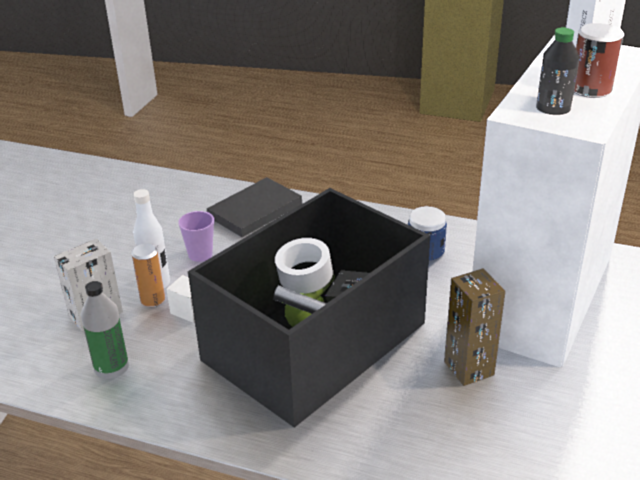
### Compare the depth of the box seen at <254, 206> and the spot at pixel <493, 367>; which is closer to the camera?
the spot at pixel <493, 367>

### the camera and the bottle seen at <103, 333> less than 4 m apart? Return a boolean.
true

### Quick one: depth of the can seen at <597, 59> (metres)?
1.44 m

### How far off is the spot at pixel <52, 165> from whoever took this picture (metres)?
2.31 m

